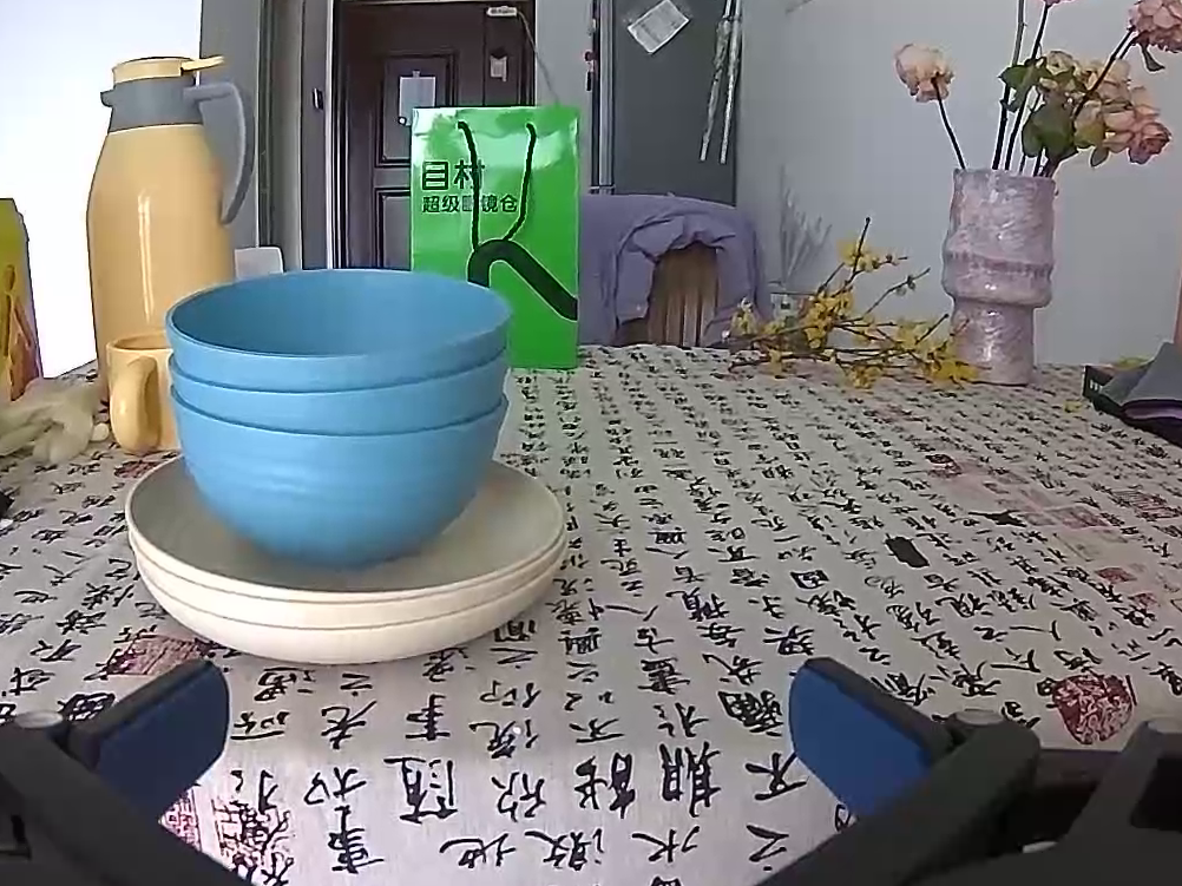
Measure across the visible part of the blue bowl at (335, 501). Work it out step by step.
Actual span: about 11.8 cm
Edges: (194, 483), (479, 484)
Span in pixels = sqrt((479 - 194)^2 + (484 - 483)^2) = 285 px
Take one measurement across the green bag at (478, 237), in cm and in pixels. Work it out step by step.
Actual span: about 17.1 cm
Edges: (411, 237), (577, 237)
Span in pixels = 577 - 411 = 166 px
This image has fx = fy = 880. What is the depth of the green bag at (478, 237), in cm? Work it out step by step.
Depth = focal length * actual span / span in pixels = 880 * 17.1 / 166 = 90.7 cm
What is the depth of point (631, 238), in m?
1.559
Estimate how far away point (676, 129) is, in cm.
333.9
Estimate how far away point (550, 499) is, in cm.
41.5
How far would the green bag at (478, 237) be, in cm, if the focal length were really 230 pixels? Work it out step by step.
Depth = focal length * actual span / span in pixels = 230 * 17.1 / 166 = 23.7 cm
